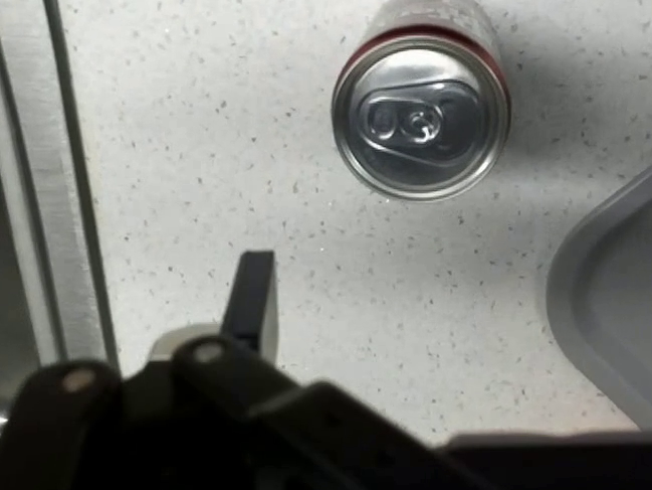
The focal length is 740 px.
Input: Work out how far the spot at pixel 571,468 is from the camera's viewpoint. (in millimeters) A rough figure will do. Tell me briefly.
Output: 94 mm, roughly.
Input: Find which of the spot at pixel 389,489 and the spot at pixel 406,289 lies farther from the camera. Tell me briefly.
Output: That's the spot at pixel 406,289.
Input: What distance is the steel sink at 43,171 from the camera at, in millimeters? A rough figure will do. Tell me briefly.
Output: The depth is 368 mm.
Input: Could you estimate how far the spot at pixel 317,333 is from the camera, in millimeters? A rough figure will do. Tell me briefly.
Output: Looks like 389 mm.
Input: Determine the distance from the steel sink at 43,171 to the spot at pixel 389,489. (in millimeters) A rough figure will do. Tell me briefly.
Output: Roughly 328 mm in a straight line.
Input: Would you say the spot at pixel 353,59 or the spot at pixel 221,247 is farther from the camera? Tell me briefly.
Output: The spot at pixel 221,247.
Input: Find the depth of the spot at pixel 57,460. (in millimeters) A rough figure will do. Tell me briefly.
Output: Close to 93 mm.
